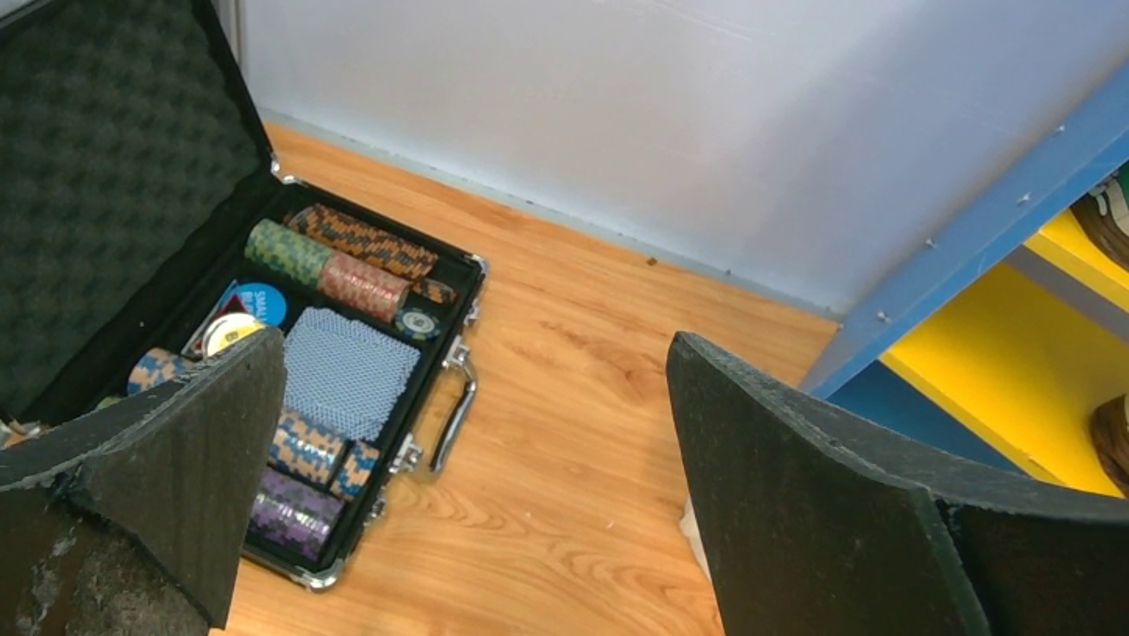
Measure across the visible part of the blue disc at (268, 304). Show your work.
Actual size ≈ 4.4 cm
Opposite edges: (240, 285), (284, 315)
Size in the image = √((284 - 240)² + (315 - 285)²) = 53 px
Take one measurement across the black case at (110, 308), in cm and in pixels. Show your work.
Actual size ≈ 29.9 cm
Opposite edges: (2, 424), (268, 142)
Size in the image = √((268 - 2)² + (424 - 142)²) = 388 px
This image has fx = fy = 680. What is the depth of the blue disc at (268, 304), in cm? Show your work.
Distance from the camera = focal length × actual size / size in the image = 680 × 4.4 / 53 = 56.5 cm
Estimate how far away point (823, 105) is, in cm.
57.1
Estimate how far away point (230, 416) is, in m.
0.12
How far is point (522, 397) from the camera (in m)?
0.57
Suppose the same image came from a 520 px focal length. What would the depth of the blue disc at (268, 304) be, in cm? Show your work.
Distance from the camera = focal length × actual size / size in the image = 520 × 4.4 / 53 = 43.2 cm
